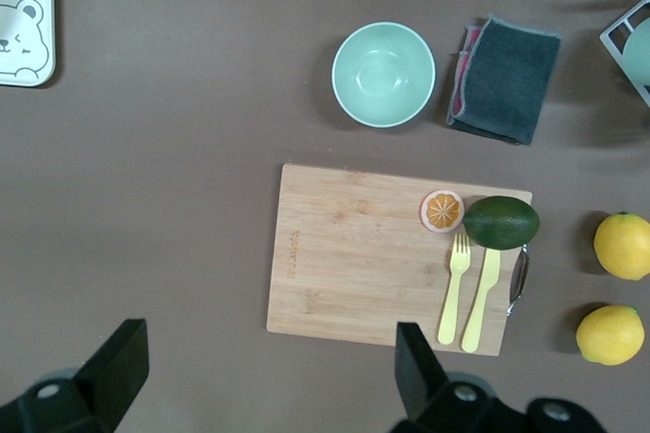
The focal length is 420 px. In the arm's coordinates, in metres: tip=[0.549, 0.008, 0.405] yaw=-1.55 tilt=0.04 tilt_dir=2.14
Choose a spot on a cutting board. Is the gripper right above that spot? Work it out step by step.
Cutting board: pixel (360, 268)
Spot straight below the gripper: (303, 182)
Offset right in the picture ≈ 0.075 m
Offset up in the picture ≈ -0.120 m
Picture right, in the arm's axes = (cos(yaw), sin(yaw)) = (cos(-1.55), sin(-1.55)) = (0.021, -1.000)
Picture up, in the arm's axes = (-sin(yaw), cos(yaw)) = (1.000, 0.021)
Move = offset right · picture right + offset up · picture up = 0.075 · (0.021, -1.000) + (-0.120) · (1.000, 0.021) = (-0.118, -0.078) m
Goal = tip + move = (0.549, 0.008) + (-0.118, -0.078) = (0.431, -0.070) m
Length of the move = √((-0.118)² + (-0.078)²) = 0.141 m
Lined up (within 0.02 m)? 0.141 ≥ 0.02, so no
